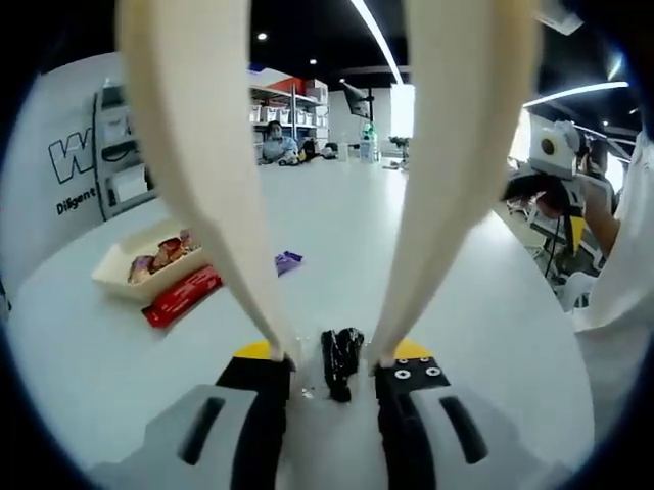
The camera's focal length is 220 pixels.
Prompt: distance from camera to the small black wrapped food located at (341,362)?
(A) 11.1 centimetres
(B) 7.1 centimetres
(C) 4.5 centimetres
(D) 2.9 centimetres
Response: A

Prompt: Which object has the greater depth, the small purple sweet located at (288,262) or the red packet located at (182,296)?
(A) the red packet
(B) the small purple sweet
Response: B

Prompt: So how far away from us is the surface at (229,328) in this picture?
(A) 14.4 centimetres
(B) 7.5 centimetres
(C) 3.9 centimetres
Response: A

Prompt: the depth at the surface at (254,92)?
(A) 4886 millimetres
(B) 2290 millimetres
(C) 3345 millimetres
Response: B

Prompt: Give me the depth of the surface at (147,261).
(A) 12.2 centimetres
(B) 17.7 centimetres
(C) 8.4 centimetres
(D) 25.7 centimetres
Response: B

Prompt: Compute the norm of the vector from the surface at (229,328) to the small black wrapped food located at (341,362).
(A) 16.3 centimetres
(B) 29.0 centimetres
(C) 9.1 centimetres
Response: C

